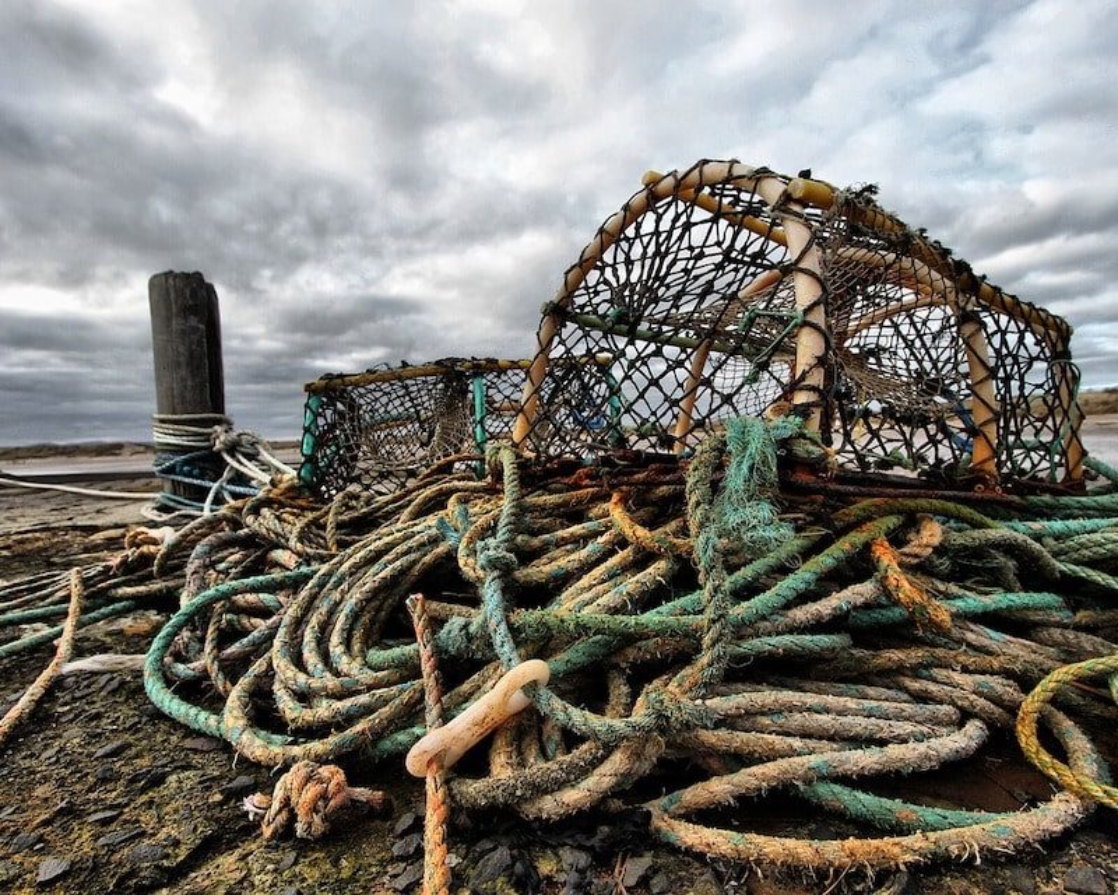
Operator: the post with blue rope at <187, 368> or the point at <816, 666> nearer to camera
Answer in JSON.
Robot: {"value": "point at <816, 666>"}
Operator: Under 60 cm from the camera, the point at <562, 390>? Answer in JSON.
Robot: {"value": false}
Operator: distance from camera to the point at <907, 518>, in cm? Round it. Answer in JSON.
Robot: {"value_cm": 109}
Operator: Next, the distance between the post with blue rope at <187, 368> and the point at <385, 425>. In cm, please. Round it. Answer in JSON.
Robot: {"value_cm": 72}
